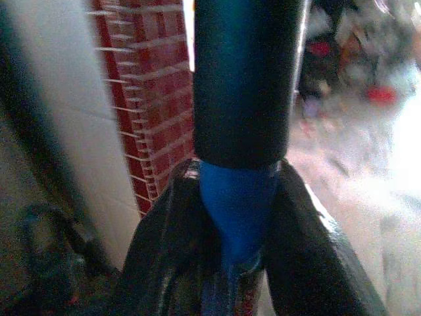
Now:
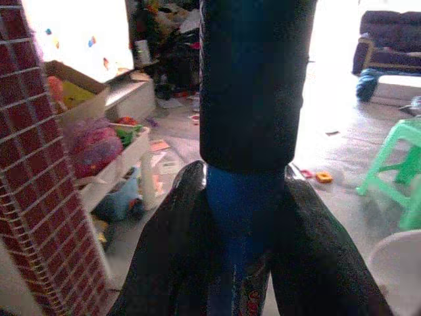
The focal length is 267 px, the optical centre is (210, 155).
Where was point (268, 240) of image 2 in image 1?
on the gripper
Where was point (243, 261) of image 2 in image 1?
on the gripper
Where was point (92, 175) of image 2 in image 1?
hidden
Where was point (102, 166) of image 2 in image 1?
hidden
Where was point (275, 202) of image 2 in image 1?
on the gripper
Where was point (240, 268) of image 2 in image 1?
on the gripper
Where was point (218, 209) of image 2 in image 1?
on the gripper
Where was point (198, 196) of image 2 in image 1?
on the gripper
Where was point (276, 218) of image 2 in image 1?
on the gripper
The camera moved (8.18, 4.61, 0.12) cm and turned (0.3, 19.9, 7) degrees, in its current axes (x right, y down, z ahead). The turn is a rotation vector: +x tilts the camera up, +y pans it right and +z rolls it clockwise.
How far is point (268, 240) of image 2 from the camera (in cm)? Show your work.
Same point in image 1: it moves with the camera, so can't triangulate
Depth by eye ≈ 7.1 cm
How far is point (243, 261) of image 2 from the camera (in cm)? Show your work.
Same point in image 1: it moves with the camera, so can't triangulate
Depth by eye ≈ 7.1 cm
